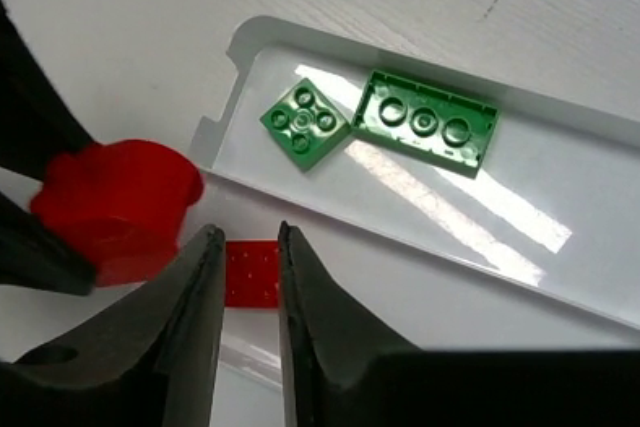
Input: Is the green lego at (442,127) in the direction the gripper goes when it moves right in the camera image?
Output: Yes.
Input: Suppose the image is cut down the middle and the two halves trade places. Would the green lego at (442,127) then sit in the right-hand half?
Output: No.
